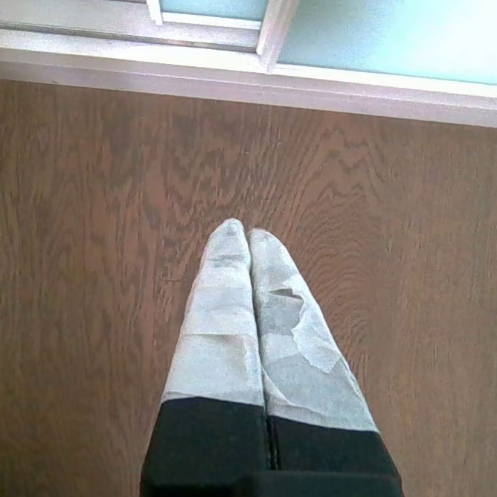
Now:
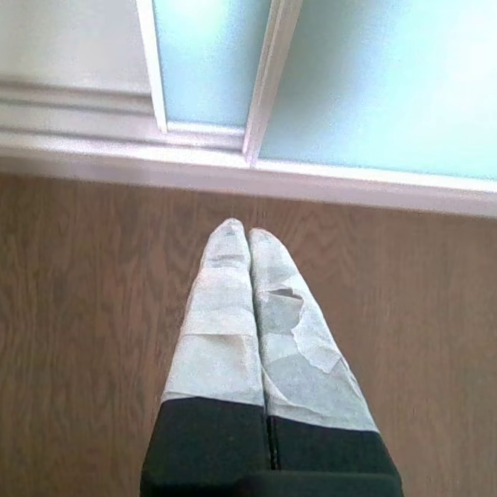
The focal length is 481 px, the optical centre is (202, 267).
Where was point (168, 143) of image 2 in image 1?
[165, 40]
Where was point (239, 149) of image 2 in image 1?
[253, 50]
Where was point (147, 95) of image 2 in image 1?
out of view
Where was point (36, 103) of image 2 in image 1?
out of view
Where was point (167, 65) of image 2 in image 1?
out of view
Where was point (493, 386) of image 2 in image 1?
out of view
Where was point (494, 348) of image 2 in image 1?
out of view
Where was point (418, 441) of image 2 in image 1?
[436, 383]
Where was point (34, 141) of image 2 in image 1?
[1, 38]
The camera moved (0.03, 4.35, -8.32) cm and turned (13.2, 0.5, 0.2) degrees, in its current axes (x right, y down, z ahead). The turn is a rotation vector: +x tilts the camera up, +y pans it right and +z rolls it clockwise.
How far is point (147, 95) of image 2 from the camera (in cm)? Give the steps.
Same point in image 1: out of view, so can't triangulate
Depth ≈ 61.1 cm
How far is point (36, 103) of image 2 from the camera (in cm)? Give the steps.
Same point in image 1: out of view, so can't triangulate
Depth ≈ 60.7 cm
